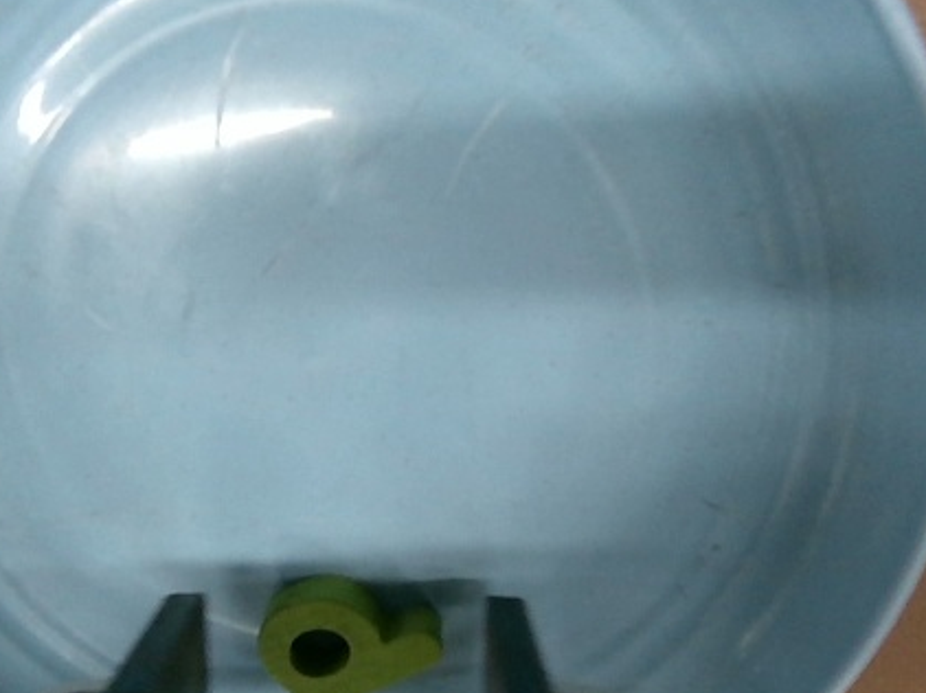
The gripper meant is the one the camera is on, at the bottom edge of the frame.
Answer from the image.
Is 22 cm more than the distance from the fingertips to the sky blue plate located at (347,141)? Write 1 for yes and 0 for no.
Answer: 1
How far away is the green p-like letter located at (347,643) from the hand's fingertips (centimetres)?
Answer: 0.8
